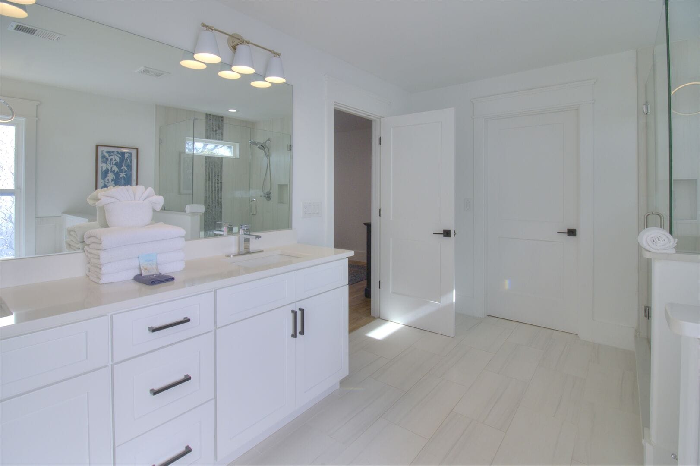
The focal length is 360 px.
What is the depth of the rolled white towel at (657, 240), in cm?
147.9
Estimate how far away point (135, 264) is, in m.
1.472
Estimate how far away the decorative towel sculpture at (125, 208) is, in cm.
164.4
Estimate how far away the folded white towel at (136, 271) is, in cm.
146.6
